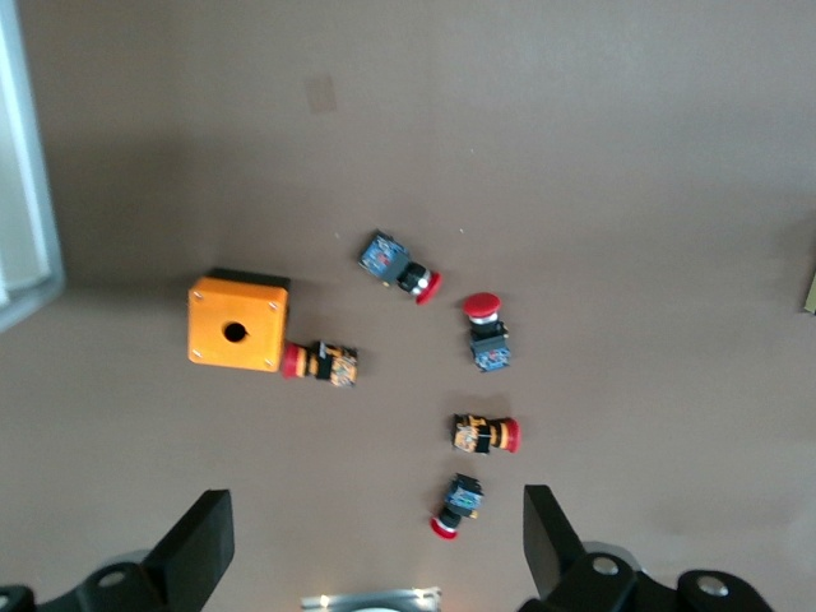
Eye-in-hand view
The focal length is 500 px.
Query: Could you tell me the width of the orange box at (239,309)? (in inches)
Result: 3.3 in
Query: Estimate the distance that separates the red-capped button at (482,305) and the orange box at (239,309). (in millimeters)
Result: 230 mm
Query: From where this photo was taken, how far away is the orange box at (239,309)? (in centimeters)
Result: 43.4 cm
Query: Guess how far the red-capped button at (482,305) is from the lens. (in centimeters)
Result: 49.4 cm
